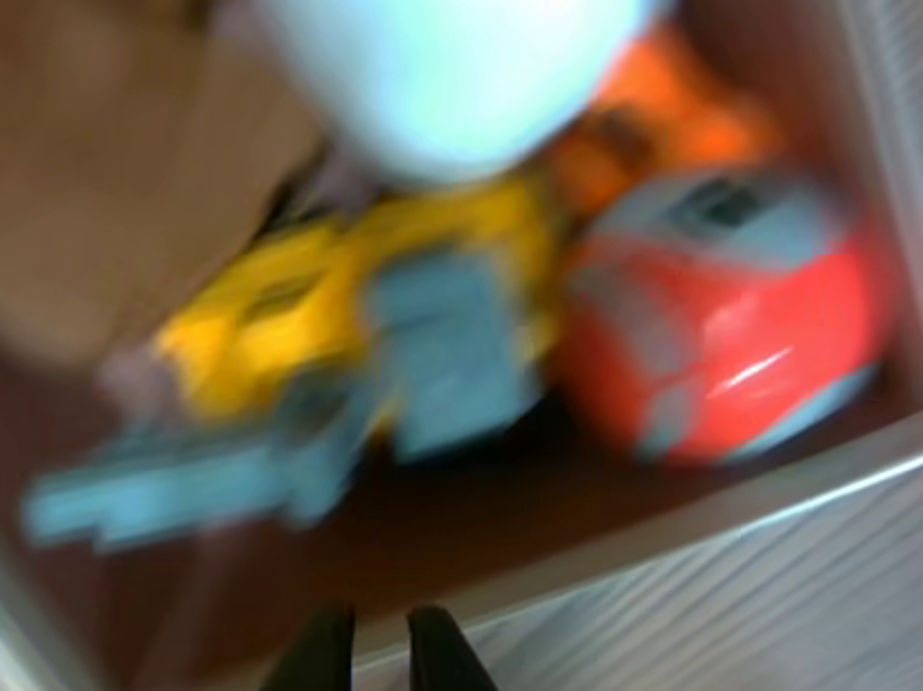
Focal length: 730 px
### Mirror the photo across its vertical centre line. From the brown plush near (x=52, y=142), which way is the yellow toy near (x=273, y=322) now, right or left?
left

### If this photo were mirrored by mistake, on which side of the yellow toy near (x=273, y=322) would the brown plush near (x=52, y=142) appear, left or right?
right

